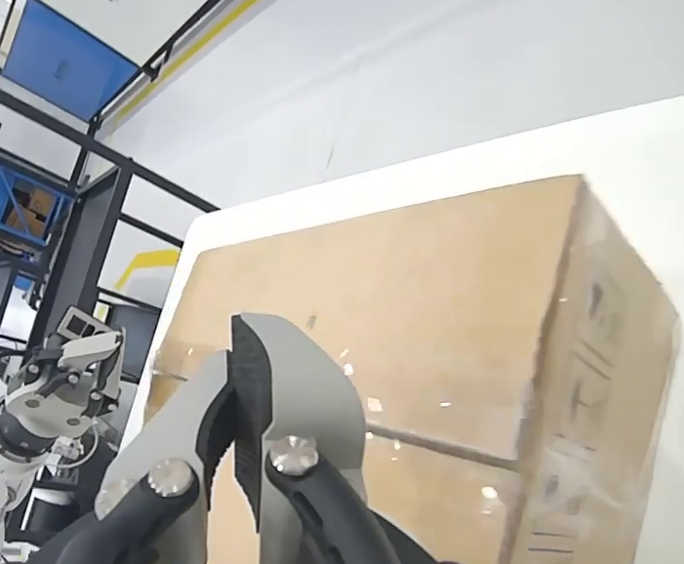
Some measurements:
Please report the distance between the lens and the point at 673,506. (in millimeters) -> ~277 mm.
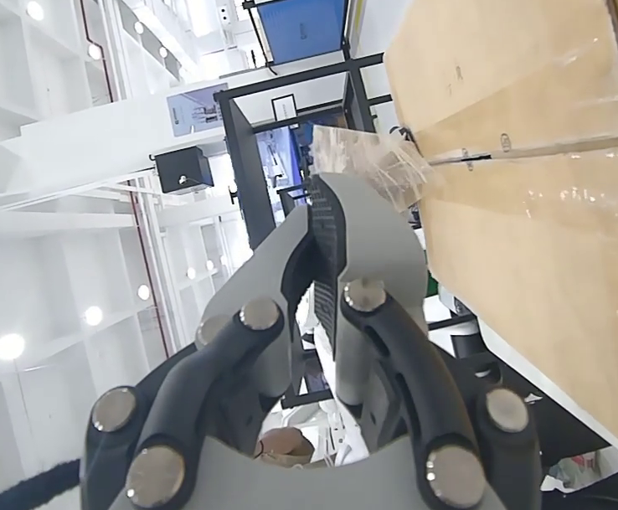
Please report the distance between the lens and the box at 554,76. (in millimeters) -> ~134 mm.
